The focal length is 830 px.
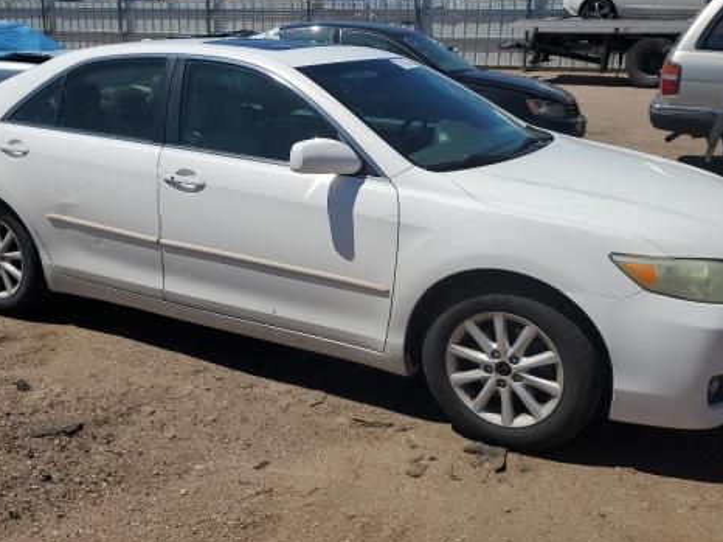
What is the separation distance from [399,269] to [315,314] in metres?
0.47

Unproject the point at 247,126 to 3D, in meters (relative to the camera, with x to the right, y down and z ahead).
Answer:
(-0.52, -0.65, 3.75)

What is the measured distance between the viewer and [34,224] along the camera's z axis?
4.29 meters

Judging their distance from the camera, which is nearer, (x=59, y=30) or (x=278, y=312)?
(x=278, y=312)

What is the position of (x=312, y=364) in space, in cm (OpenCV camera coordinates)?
(-24, 46, 416)

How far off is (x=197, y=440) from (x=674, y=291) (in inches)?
76.0

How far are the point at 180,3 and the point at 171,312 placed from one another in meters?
24.2

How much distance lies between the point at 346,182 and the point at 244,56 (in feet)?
2.98

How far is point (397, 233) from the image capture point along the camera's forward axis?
3.27m

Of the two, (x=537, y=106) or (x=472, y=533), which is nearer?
(x=472, y=533)

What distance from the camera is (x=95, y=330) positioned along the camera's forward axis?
4.54m

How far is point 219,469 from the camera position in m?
3.20

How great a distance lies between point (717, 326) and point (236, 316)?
2007 millimetres

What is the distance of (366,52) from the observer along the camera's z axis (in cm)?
434

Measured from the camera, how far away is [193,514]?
9.57ft

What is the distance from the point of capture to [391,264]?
3302 millimetres

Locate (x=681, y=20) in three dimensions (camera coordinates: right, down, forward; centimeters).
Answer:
(703, -548, 1804)

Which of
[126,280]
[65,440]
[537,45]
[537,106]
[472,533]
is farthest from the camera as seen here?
[537,45]

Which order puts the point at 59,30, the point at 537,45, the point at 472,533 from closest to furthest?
the point at 472,533 → the point at 537,45 → the point at 59,30

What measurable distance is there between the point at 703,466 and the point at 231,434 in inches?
73.5

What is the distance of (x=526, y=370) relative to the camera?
3177 millimetres

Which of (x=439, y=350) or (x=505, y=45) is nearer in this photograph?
(x=439, y=350)

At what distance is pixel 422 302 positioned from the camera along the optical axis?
330cm
